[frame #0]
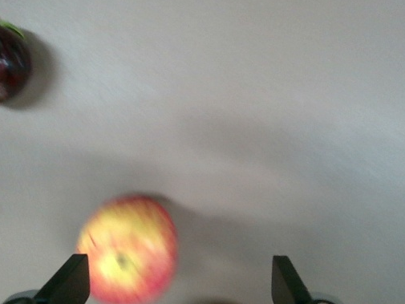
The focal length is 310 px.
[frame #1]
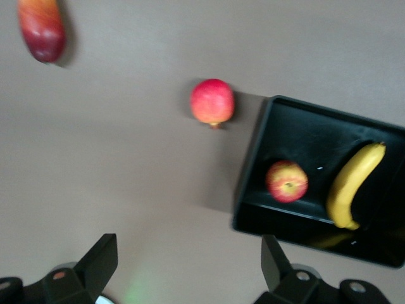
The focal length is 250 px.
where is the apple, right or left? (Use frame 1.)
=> Right
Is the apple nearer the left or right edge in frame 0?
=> Left
